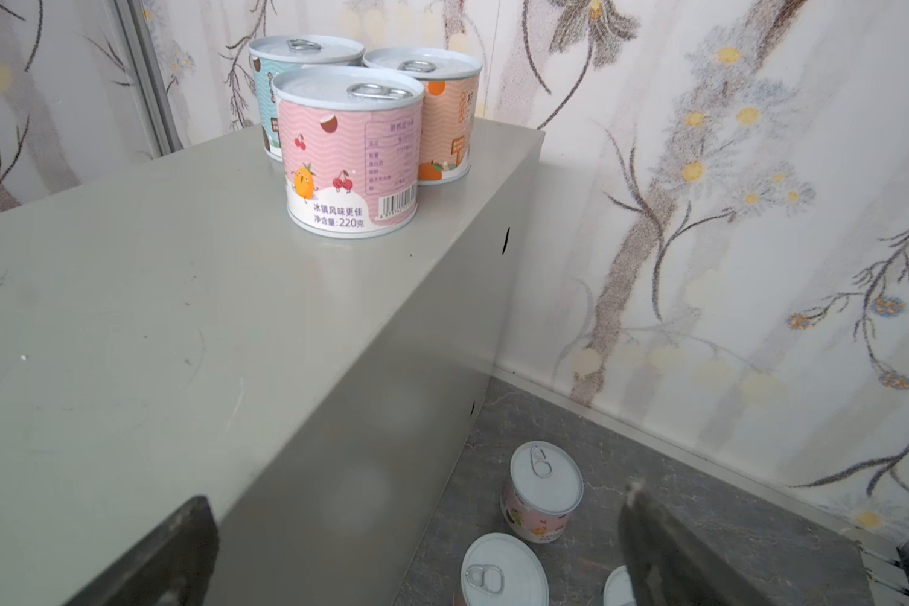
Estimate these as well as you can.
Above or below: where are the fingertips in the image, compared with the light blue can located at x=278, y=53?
below
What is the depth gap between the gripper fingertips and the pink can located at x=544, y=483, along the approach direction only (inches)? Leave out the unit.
9.1
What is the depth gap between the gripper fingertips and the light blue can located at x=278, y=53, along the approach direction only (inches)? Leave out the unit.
9.3
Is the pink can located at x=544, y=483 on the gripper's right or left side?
right
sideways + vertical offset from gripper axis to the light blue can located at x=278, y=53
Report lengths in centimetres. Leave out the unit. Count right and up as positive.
[-8.5, 9.5]
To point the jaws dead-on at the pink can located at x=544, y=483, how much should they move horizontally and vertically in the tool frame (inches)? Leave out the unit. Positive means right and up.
[5.3, -10.8]
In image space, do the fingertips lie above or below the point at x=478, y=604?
above
